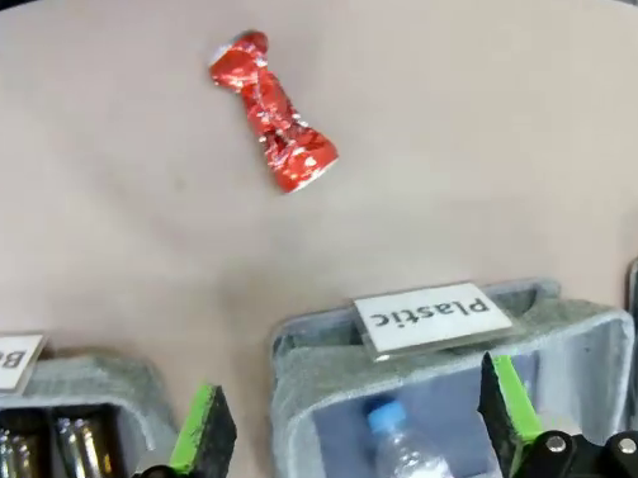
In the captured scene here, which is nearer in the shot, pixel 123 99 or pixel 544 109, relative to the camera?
pixel 123 99

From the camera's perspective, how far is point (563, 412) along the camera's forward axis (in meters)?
0.385

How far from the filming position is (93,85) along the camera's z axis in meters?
0.332

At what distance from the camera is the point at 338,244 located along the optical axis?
14.65 inches

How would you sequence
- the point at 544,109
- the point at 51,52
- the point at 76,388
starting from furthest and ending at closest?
1. the point at 544,109
2. the point at 51,52
3. the point at 76,388

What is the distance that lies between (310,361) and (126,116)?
0.780 feet

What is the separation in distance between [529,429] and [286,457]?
0.191 m

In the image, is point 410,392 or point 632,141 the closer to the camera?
point 410,392

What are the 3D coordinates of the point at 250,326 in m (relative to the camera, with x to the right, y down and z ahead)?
(-0.055, 0.070, 0.363)

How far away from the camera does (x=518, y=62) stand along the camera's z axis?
39.5cm

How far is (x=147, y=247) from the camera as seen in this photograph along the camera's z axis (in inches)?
13.65

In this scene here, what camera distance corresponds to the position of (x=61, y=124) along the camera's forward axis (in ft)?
1.078

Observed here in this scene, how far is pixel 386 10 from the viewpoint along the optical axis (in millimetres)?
371

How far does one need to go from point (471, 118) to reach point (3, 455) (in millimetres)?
499

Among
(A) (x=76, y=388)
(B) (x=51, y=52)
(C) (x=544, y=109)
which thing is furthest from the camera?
(C) (x=544, y=109)

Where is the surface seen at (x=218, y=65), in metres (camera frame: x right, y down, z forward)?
(-0.073, -0.127, 0.314)

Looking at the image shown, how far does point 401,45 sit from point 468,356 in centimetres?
26.5

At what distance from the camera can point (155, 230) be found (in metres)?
0.347

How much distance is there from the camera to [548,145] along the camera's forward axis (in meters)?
0.402

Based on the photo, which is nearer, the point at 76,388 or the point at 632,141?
the point at 76,388

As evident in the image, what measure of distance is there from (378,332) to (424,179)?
13.8cm

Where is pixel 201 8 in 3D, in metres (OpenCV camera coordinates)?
(-0.099, -0.193, 0.344)

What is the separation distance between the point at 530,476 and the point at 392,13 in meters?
0.385
